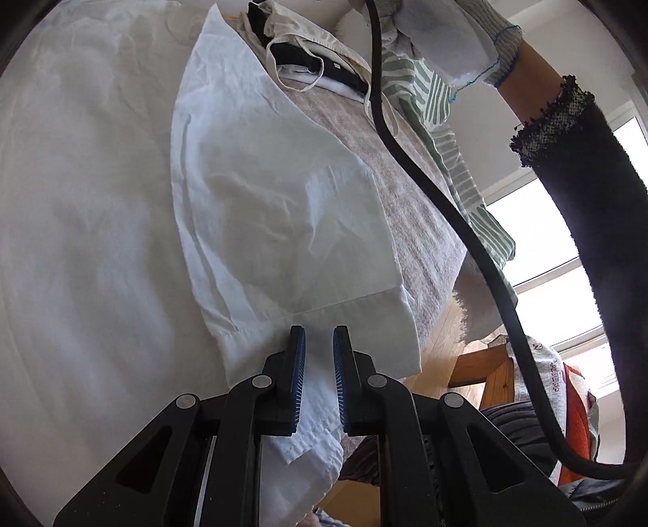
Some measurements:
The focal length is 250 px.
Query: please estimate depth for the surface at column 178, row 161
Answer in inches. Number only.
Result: 4.1
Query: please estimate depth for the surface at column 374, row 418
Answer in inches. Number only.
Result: 2.5
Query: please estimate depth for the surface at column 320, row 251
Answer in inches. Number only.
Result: 5.8
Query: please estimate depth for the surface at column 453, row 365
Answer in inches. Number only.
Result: 36.8
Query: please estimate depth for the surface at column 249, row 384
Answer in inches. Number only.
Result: 2.7
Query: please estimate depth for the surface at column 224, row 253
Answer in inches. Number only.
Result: 4.4
